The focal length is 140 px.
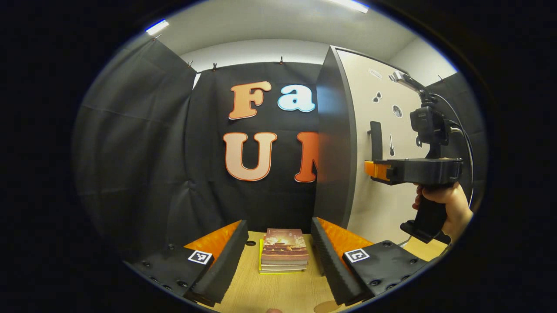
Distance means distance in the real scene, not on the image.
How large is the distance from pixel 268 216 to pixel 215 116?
80.9 cm

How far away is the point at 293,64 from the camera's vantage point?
0.832 m

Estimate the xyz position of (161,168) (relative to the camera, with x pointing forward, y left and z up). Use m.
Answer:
(0.587, 0.653, -0.068)

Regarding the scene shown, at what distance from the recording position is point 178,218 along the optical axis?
626mm

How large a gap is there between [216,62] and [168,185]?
1.192m

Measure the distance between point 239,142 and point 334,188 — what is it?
599 mm

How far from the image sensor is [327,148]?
0.511m

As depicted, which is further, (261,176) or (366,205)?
(261,176)

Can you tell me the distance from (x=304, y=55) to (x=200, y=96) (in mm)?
895

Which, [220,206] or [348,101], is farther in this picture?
[220,206]

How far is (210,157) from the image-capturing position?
83.3cm

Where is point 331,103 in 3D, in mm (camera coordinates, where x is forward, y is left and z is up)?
(442, -197, 225)

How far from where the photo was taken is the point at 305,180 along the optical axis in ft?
2.466

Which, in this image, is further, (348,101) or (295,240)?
(295,240)

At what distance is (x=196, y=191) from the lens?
77.7cm

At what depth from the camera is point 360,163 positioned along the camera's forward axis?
11.84 inches

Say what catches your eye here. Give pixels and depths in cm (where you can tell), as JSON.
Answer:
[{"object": "handle", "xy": [375, 141], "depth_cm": 26.5}, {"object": "coaster", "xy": [325, 307]}, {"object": "wooden tabletop", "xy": [278, 291]}]

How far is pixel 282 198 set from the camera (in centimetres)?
77.2
